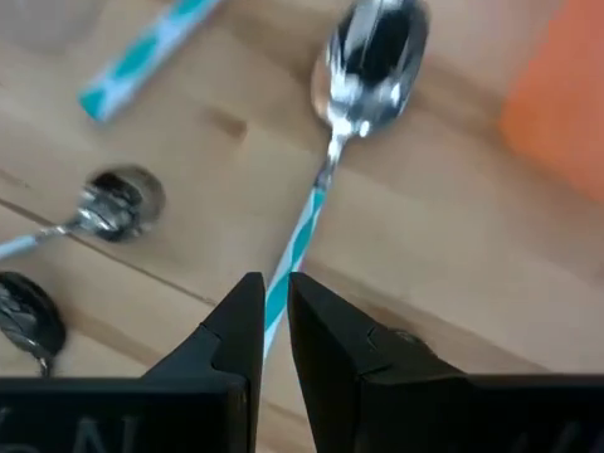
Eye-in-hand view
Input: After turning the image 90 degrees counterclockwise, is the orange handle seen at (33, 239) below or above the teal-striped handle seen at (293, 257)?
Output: Below.
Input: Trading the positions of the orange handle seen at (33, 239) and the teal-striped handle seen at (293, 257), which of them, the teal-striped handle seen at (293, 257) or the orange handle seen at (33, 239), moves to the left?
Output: The teal-striped handle.
